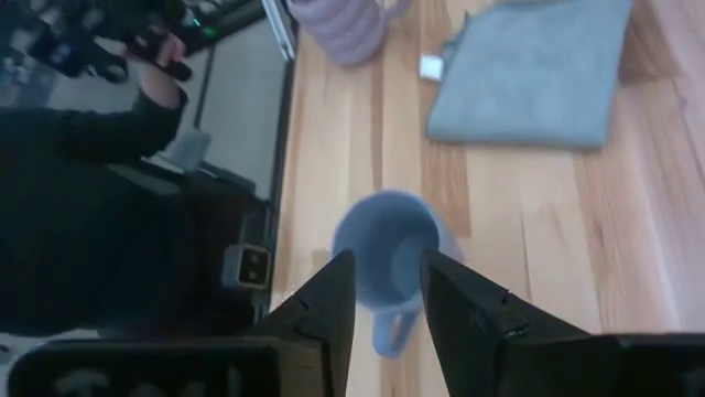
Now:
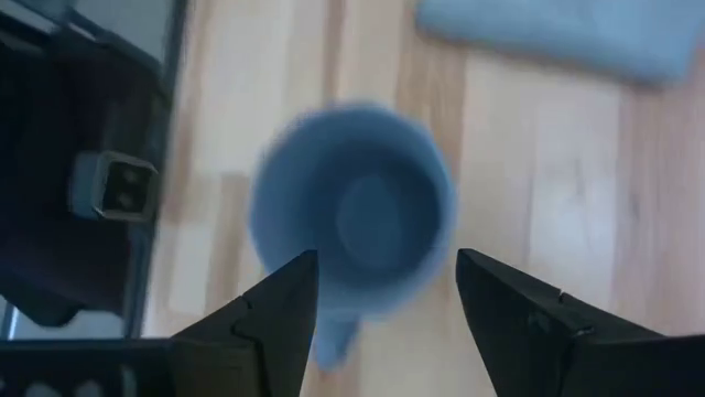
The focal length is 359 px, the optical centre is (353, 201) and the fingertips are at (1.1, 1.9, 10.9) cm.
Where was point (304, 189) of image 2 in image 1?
[363, 247]
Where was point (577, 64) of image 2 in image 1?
[537, 144]
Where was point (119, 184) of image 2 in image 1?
[248, 264]
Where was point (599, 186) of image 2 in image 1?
[570, 220]
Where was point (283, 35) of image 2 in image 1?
[345, 155]
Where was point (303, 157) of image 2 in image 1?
[359, 225]
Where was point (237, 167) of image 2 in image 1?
[321, 245]
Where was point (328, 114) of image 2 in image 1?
[371, 198]
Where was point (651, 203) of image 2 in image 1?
[610, 227]
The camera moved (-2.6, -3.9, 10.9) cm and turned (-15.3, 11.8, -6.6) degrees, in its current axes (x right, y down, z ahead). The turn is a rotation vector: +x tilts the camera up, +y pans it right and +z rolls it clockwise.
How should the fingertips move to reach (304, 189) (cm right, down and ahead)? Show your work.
Match in image 1: (363, 247)
Lens distortion: small
With the camera's turn undone = (363, 247) rotated by (15.3, -11.8, 6.6) degrees = (288, 147)
Disparity in y = 147 - 189 = -42 px
Pixels from centre = 147 - 201 = -54 px
Depth = (focal length * move down - pixels from centre * move ahead) / disparity = (359 * (-3.9) - (-54) * 10.9) / (-42) = (-1400.1 - (-588.6)) / (-42) = -811.5 / (-42) = 19.3 cm
Right of the camera = (x - centre x) * depth / focal length = (304 - 353) * 19.3 / 359 = -2.6 cm
Down from the camera = (y - centre y) * depth / focal length = (189 - 201) * 19.3 / 359 = -0.6 cm
Offset = (right, down, depth) - fingertips = (-2.6, -0.6, 19.3) - (1.1, 1.9, 10.9) = (-3.7, -2.5, 8.4) cm
If I closed now, would that point be between the fingertips? no
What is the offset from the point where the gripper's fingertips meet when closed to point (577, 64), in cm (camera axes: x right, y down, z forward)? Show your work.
Match in image 1: (537, 144)
Lens distortion: small
With the camera's turn undone = (537, 144) rotated by (15.3, -11.8, 6.6) degrees = (471, 66)
Disparity in x = 471 - 577 = -106 px
Pixels from centre = 471 - 353 = 118 px
Depth = (focal length * move right - pixels from centre * move ahead) / disparity = (359 * (-2.6) - 118 * 10.9) / (-106) = (-933.4 - 1286.2) / (-106) = -2219.6 / (-106) = 20.9 cm
Right of the camera ~ 13.2 cm
Down from the camera ~ -8.0 cm
Offset = (right, down, depth) - fingertips = (13.2, -8.0, 20.9) - (1.1, 1.9, 10.9) = (12.1, -9.9, 10.0) cm
If I closed now, would that point be between the fingertips? no
